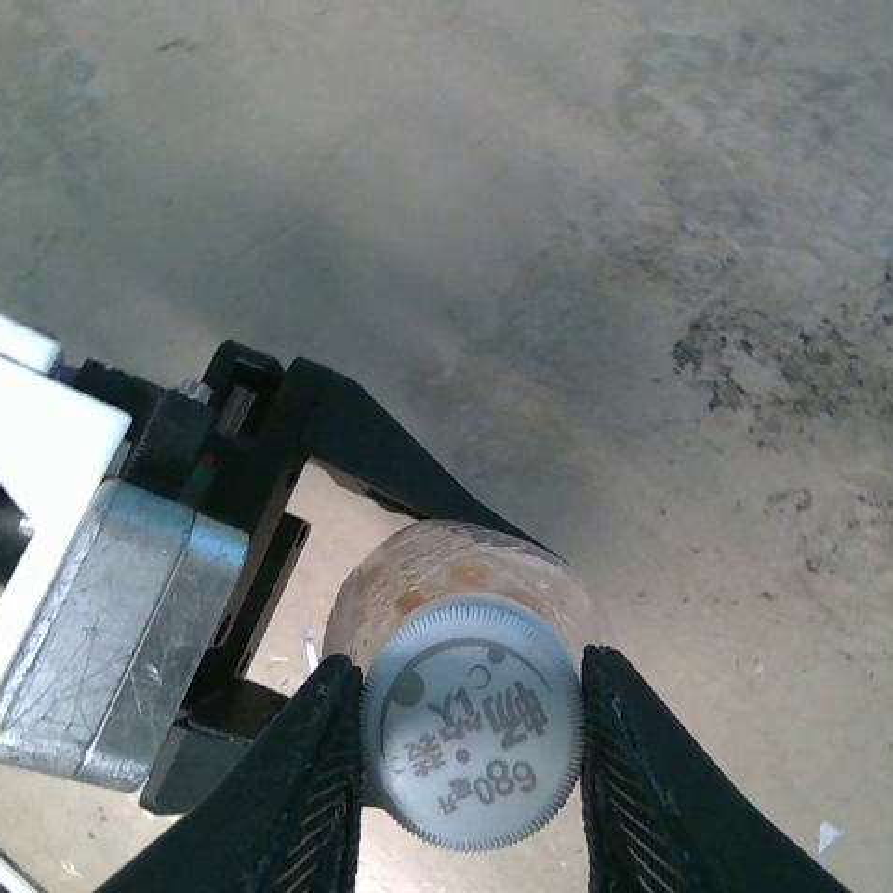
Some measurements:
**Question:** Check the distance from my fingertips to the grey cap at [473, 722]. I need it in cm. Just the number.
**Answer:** 1.0

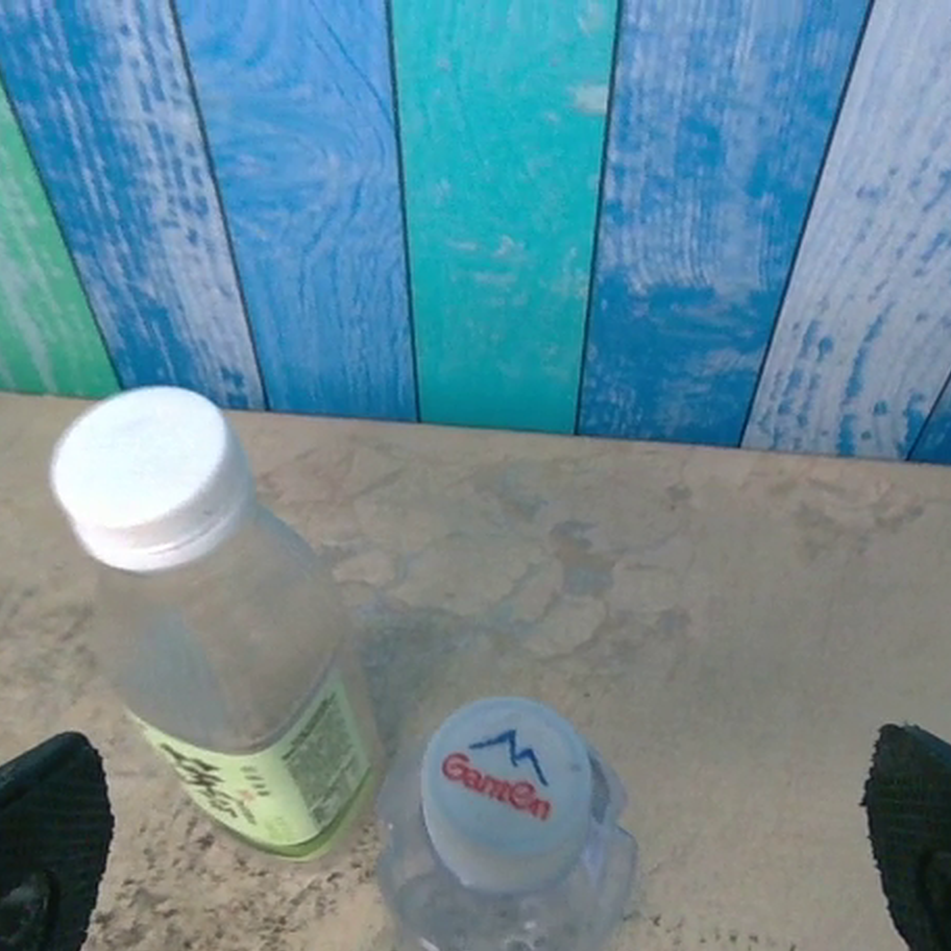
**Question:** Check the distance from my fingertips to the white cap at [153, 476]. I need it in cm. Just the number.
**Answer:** 11.2

